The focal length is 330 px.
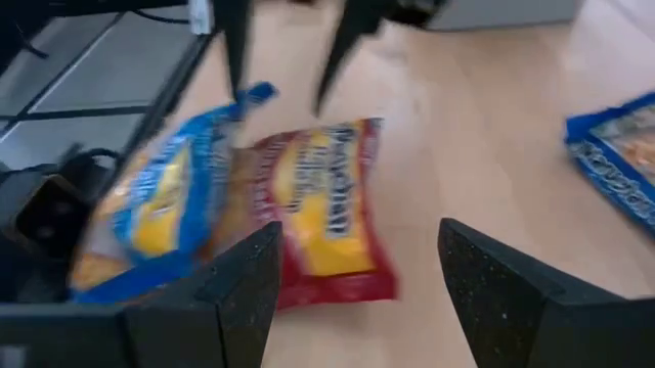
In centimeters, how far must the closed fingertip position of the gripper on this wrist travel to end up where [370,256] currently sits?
4.6

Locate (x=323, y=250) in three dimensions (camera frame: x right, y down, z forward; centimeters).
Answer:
(-0.2, 3.2, 15.9)

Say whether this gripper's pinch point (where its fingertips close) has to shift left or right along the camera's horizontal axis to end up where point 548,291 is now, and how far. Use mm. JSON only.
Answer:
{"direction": "right", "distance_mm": 30}

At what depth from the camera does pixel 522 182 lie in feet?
0.748

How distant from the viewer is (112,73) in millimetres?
1952

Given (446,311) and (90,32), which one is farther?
(90,32)

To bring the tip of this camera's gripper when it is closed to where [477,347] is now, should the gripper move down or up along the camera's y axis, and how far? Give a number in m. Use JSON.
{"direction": "down", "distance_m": 0.023}

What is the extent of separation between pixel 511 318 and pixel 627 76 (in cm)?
34.0

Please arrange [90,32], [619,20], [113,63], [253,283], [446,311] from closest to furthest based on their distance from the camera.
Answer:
[253,283]
[446,311]
[619,20]
[113,63]
[90,32]

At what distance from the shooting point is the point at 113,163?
27.5 cm

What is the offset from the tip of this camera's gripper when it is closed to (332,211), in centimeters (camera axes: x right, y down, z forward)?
(-0.8, -0.4, 6.1)

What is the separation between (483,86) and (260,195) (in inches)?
9.18

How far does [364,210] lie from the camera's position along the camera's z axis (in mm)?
166

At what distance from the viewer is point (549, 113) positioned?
270 mm

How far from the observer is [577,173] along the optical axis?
0.228 m

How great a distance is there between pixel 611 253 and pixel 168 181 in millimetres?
250

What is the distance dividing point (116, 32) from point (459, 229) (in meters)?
2.944

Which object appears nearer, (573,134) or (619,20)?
(573,134)

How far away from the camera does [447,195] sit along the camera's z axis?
227 millimetres

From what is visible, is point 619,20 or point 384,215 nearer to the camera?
point 384,215

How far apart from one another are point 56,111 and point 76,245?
203.7 centimetres

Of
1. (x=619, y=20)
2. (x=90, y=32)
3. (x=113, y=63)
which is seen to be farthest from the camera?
(x=90, y=32)

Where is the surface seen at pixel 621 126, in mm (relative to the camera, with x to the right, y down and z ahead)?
(192, -37, 215)

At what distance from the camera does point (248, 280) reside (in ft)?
0.235

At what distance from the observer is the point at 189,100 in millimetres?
339

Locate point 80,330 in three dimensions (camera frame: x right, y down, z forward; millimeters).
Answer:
(-27, 16, 36)

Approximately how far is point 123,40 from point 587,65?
8.780 ft
